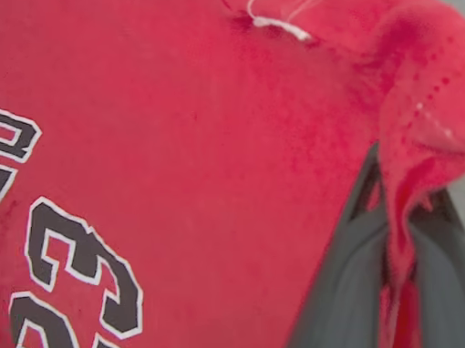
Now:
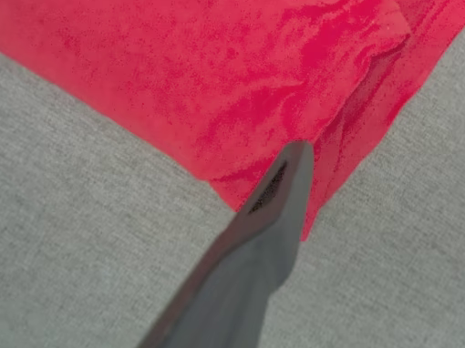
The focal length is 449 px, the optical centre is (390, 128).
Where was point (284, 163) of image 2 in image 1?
on the gripper
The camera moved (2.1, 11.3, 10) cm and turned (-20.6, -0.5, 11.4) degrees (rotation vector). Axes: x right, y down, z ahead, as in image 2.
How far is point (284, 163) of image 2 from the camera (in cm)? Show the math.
Same point in image 1: it moves with the camera, so can't triangulate
Depth by eye ≈ 9.7 cm
